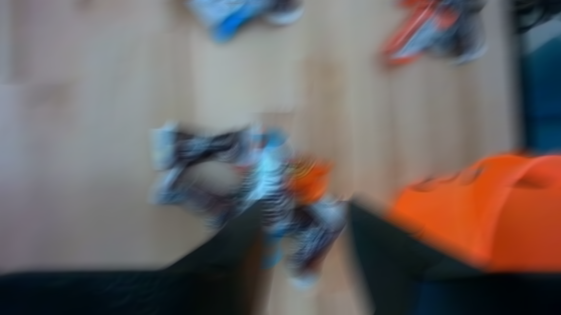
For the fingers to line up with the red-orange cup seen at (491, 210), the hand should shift 4.5 in right.
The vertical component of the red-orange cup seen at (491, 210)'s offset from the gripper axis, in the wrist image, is 1.2 in down.
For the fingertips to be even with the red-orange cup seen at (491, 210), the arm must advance 2.1 in.
